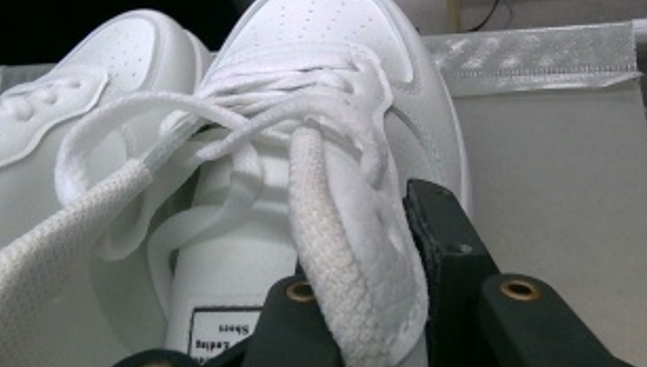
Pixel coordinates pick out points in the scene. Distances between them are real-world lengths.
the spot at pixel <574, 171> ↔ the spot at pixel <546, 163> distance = 1 cm
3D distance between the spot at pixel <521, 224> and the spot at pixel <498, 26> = 139 cm
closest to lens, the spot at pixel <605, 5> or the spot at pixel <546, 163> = the spot at pixel <546, 163>
